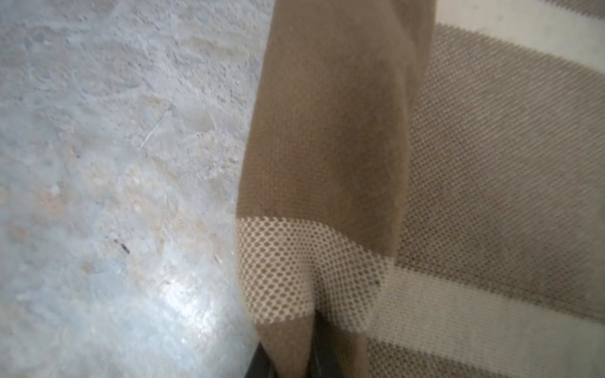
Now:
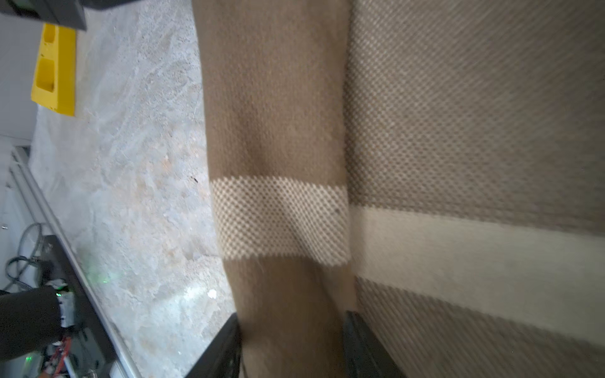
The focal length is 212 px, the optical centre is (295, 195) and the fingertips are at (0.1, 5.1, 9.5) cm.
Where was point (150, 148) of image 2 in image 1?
[7, 158]
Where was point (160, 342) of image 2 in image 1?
out of view
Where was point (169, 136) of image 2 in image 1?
[71, 154]
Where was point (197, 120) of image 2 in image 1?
[150, 153]
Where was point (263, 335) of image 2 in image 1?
out of view
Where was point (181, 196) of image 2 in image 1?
[81, 269]
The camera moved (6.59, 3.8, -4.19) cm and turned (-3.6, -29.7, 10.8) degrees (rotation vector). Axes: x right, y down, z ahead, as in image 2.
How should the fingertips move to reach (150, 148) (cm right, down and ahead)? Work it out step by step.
Same point in image 1: (7, 158)
Lens distortion: small
Corrected for the turn = (7, 158) rotated by (3.6, 29.7, -10.8) degrees = (198, 187)
Shift in x = 198 − 150 = 48 px
Pixels from centre = 198 − 295 = -97 px
Depth = (focal length × move right − pixels from centre × move ahead) / shift = (212 × 6.59 − (-97) × (-4.19)) / 48 = (1397.08 − 406.43) / 48 = 990.65 / 48 = 20.6 cm
Right of the camera ≈ -14.1 cm
Down from the camera ≈ -4.3 cm
Offset = (right, down, depth) − fingertips = (-14.1, -4.3, 20.6) − (0.1, 5.1, 9.5) = (-14.2, -9.4, 11.1) cm
Between the fingers? no
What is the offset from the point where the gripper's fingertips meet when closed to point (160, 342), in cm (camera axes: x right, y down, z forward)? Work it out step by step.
Same point in image 1: out of view, so can't triangulate
Depth ≈ 19.7 cm
Right of the camera ≈ -12.5 cm
Down from the camera ≈ 12.7 cm
Offset = (right, down, depth) − fingertips = (-12.5, 12.7, 19.7) − (0.1, 5.1, 9.5) = (-12.6, 7.6, 10.2) cm
Between the fingers? no
